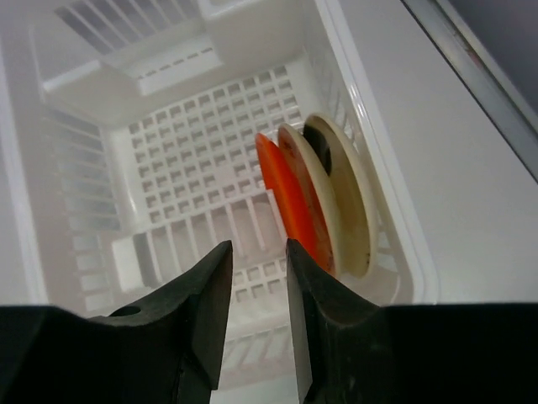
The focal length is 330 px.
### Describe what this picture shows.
A black gripper points toward a white plastic rack with a slotted bottom, where a few round plates, including an orange-red one and cream ones, stand on edge along the right side.

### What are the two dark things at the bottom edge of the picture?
They are the black fingers of a gripper.

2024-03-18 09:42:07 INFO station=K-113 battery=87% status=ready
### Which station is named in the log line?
The station is K-113.

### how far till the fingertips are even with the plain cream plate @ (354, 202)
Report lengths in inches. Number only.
2.7

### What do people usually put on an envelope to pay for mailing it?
A postage stamp

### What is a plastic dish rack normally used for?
It is used for holding washed dishes while they drain and dry.

